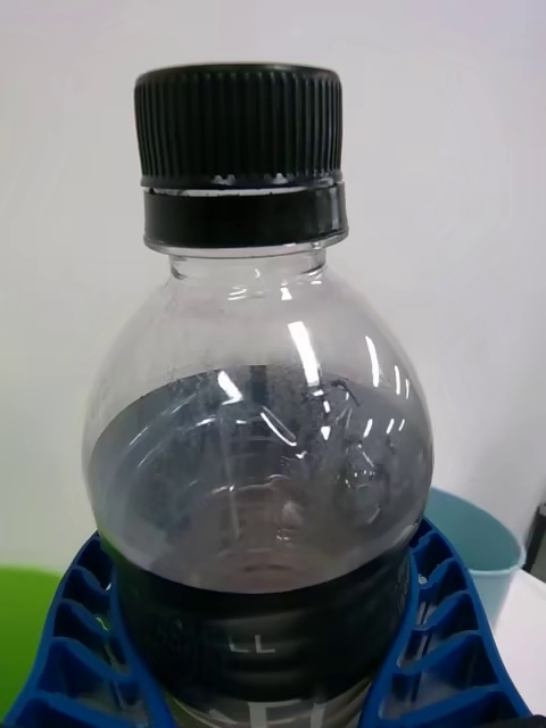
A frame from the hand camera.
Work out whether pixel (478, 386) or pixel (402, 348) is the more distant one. pixel (478, 386)
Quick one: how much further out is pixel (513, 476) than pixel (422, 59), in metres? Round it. 0.61
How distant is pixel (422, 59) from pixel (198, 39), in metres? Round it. 0.27
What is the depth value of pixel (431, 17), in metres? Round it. 0.45
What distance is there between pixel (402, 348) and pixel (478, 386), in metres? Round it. 0.29
